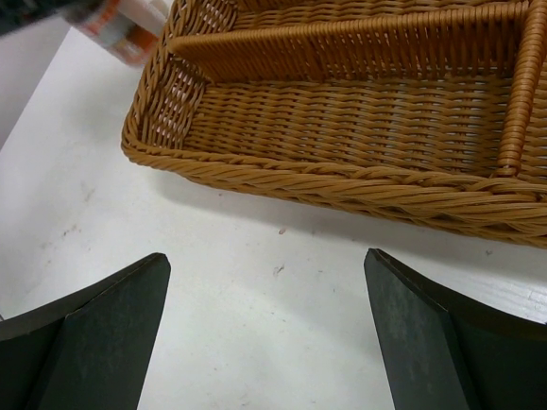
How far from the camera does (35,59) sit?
0.62 meters

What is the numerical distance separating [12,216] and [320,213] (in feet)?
1.41

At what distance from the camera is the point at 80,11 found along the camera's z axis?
0.31 metres

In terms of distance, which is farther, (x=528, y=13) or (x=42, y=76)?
(x=42, y=76)

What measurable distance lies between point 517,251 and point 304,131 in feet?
0.51

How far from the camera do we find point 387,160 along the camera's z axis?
23.3 cm

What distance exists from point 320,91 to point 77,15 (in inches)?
8.39

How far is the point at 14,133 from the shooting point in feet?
1.86

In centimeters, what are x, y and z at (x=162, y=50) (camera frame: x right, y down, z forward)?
(-9.2, -12.8, 30.9)

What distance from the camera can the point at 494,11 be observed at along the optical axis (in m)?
0.18

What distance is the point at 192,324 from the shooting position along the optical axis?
27.5 centimetres

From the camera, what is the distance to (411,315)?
0.315 ft

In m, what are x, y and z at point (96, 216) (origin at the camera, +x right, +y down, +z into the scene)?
(-0.182, 0.012, 0.382)

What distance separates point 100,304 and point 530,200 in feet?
0.49

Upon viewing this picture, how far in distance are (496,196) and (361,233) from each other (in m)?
0.10

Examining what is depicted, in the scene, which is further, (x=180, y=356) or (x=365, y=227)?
(x=180, y=356)

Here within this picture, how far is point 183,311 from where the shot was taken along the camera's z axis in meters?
0.28

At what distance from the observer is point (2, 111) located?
60.8 cm

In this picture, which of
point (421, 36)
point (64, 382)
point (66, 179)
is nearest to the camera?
point (64, 382)

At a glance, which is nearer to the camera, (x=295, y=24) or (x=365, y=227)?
(x=365, y=227)

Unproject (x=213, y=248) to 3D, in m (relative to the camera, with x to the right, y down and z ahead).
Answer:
(-0.047, 0.034, 0.290)

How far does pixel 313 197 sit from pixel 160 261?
11.8cm

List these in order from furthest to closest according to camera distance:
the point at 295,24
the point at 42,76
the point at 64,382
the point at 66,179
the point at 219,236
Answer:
the point at 42,76
the point at 66,179
the point at 295,24
the point at 219,236
the point at 64,382
